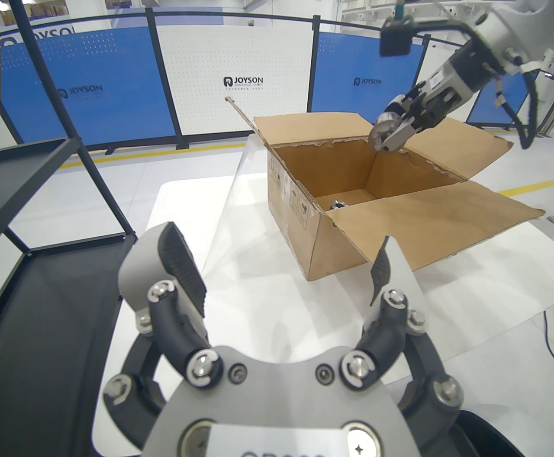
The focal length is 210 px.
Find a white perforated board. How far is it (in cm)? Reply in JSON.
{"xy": [199, 56], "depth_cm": 184.4}
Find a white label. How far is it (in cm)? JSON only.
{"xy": [227, 440], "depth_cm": 4.6}
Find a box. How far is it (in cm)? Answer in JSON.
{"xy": [416, 194], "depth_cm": 28.9}
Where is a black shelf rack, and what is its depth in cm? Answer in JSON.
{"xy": [60, 299], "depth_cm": 54.6}
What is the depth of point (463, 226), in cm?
24.6
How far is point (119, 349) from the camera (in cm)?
28.3
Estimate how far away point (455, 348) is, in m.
0.30
